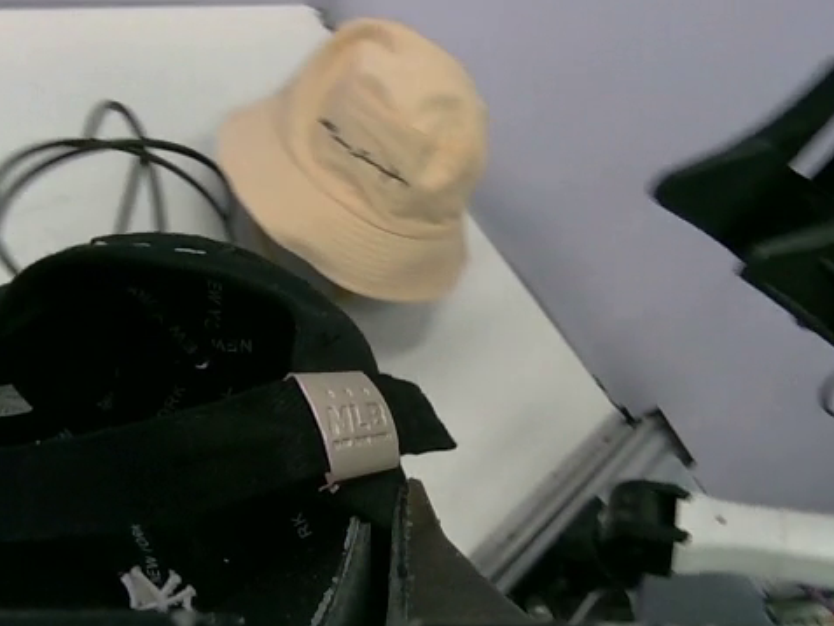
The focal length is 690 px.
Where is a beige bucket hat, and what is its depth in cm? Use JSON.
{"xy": [355, 165], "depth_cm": 56.8}
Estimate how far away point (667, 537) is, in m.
0.603
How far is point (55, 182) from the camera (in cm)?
60.6
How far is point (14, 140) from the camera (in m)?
0.602
